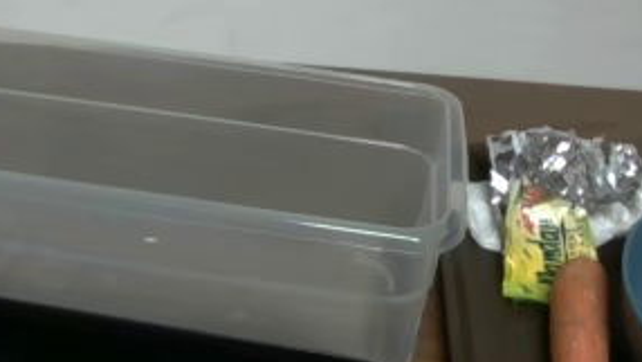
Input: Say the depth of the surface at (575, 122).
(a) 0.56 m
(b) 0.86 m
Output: a
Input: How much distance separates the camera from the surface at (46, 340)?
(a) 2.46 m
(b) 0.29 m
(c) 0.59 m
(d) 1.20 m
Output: b
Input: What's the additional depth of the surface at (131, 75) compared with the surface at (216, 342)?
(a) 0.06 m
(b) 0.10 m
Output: b
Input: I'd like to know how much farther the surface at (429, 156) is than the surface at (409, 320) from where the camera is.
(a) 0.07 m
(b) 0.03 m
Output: a
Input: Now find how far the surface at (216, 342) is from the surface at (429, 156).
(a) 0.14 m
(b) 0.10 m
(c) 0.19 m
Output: a
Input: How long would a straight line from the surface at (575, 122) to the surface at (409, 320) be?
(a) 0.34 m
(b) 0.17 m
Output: a
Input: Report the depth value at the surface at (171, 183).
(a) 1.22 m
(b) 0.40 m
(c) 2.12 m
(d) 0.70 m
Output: b
